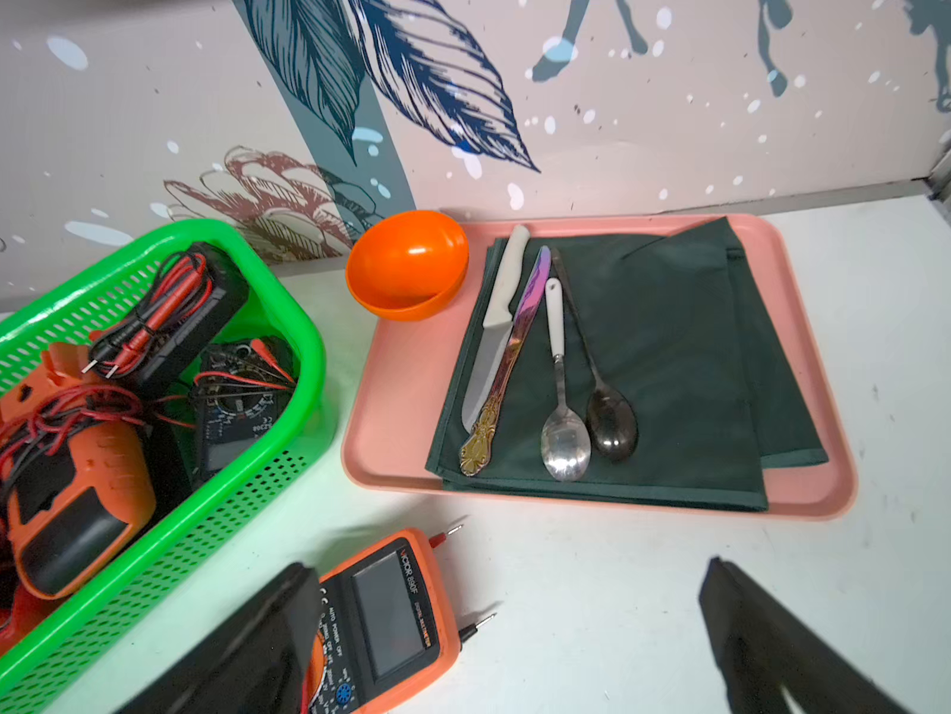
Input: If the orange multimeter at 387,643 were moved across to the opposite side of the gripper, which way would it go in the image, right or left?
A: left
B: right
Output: B
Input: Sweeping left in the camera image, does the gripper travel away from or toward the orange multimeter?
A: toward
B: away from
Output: A
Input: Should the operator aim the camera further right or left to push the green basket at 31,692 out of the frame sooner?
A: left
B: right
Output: B
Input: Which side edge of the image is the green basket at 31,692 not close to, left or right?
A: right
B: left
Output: A
